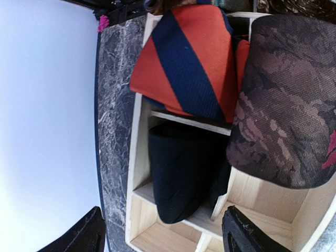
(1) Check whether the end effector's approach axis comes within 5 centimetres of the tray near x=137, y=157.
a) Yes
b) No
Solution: a)
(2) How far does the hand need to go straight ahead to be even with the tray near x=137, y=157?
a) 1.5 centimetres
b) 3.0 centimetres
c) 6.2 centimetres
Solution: c)
